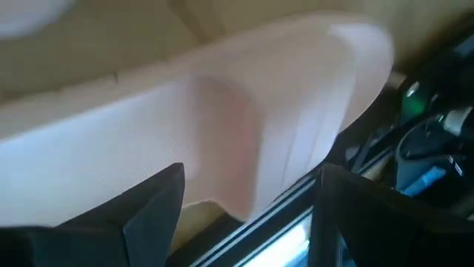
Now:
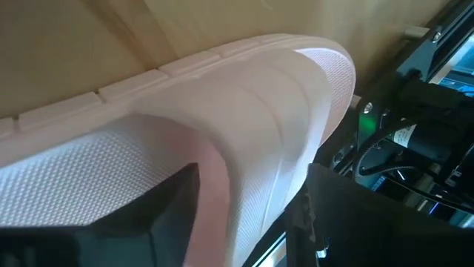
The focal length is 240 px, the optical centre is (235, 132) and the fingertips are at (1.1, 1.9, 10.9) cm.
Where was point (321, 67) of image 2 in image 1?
[355, 48]
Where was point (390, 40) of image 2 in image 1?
[451, 18]
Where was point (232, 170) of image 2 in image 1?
[261, 122]
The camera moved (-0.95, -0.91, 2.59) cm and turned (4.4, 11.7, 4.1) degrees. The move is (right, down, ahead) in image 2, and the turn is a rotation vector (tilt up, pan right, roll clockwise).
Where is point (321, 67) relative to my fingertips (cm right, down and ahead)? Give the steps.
Same point in image 1: (355, 48)
Lens distortion: small
Without the rotation = (355, 48) rotated by (-4.4, -11.7, -4.1) degrees = (292, 68)
Disparity in x = 292 - 321 = -29 px
Pixels from centre = 292 - 235 = 57 px
Depth = (focal length * move right - pixels from centre * move ahead) / disparity = (240 * (-0.95) - 57 * 2.59) / (-29) = (-228 - 147.63) / (-29) = -375.63 / (-29) = 13.0 cm
Right of the camera = (x - centre x) * depth / focal length = (321 - 235) * 13.0 / 240 = 4.7 cm
Down from the camera = (y - centre y) * depth / focal length = (67 - 132) * 13.0 / 240 = -3.5 cm
Offset = (right, down, depth) - fingertips = (4.7, -3.5, 13.0) - (1.1, 1.9, 10.9) = (3.6, -5.4, 2.1) cm
Would the fingertips close on that exact spot? no
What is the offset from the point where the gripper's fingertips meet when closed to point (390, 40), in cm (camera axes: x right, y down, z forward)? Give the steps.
Same point in image 1: (451, 18)
Lens distortion: small
Without the rotation = (451, 18) rotated by (-4.4, -11.7, -4.1) degrees = (364, 42)
Disparity in x = 364 - 390 = -26 px
Pixels from centre = 364 - 235 = 129 px
Depth = (focal length * move right - pixels from centre * move ahead) / disparity = (240 * (-0.95) - 129 * 2.59) / (-26) = (-228 - 334.11) / (-26) = -562.11 / (-26) = 21.6 cm
Right of the camera ≈ 14.2 cm
Down from the camera ≈ -8.4 cm
Offset = (right, down, depth) - fingertips = (14.2, -8.4, 21.6) - (1.1, 1.9, 10.9) = (13.1, -10.3, 10.7) cm
Would the fingertips close on that exact spot? no
